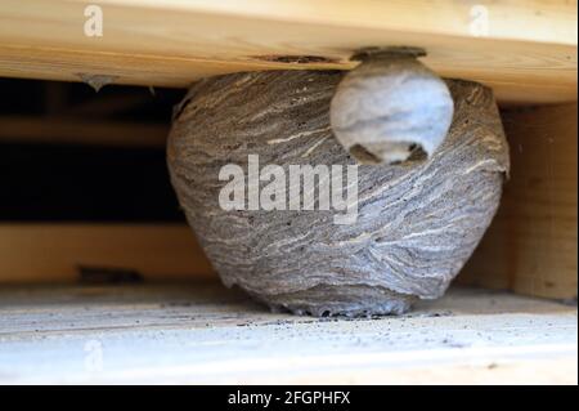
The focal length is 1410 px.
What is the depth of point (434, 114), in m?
0.618
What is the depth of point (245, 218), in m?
0.696
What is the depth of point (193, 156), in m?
0.709
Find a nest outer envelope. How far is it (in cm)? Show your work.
Position in the image: (312, 244)
Edge pixels: (170, 164), (489, 223)
Apparent size = √((489 − 170)² + (223 − 164)²) = 324 px
Physical size ≈ 16.0 cm
Depth = focal length × physical size ÷ apparent size = 1410 × 16.0 ÷ 324 = 69.6 cm
